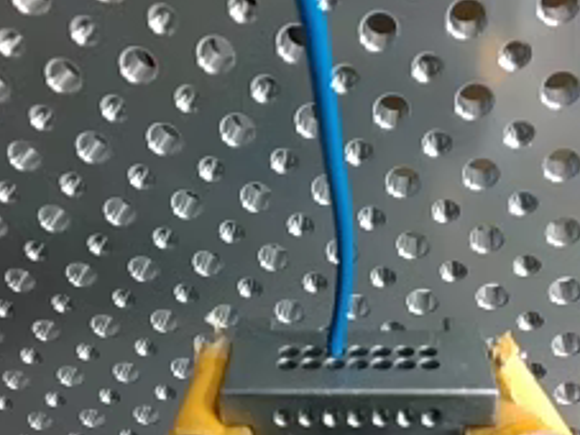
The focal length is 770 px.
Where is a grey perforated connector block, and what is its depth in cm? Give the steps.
Position in the image: (389, 400)
Edges: (223, 389), (497, 392)
Apparent size = sqrt((497 - 223)^2 + (392 - 389)^2) = 274 px
Actual size ≈ 4.0 cm
Depth = focal length * actual size / apparent size = 770 * 4.0 / 274 = 11.2 cm
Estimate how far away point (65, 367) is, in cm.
25.7
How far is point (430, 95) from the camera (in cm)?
18.6
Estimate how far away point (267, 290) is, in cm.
22.7
